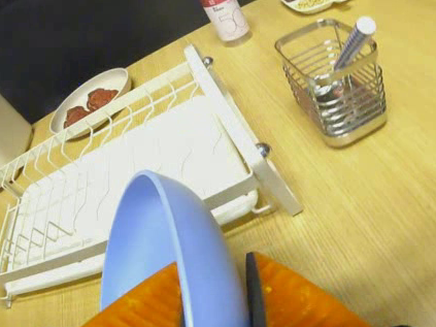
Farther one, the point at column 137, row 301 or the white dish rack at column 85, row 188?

I'd go with the white dish rack at column 85, row 188.

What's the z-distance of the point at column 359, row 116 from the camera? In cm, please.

Maybe 28.7 cm.

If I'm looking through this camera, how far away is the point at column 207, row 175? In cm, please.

Depth: 36.7 cm.

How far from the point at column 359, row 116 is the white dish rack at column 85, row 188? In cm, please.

Roughly 36.3 cm in a straight line.

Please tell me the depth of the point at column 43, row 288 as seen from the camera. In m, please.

Roughly 0.326 m from the viewpoint.

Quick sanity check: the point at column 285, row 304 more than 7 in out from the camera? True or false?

False.

